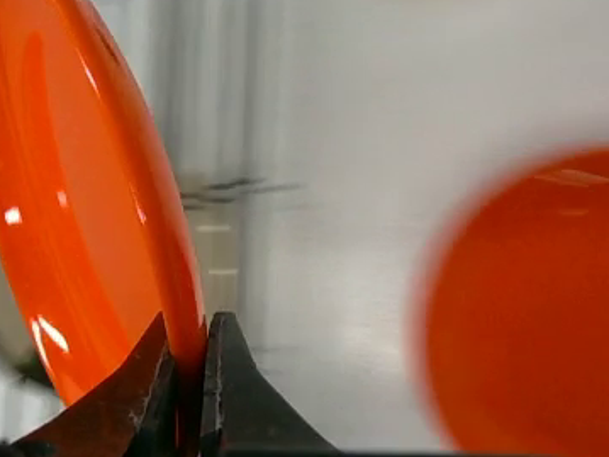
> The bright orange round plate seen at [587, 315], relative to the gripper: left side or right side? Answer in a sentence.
For alignment with the bright orange round plate seen at [587, 315], the direction of travel is right.
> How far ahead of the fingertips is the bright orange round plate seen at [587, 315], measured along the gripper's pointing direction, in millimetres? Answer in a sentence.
Counting only the direction the gripper points, the bright orange round plate seen at [587, 315] is ahead of the jaw tips by 64 mm.
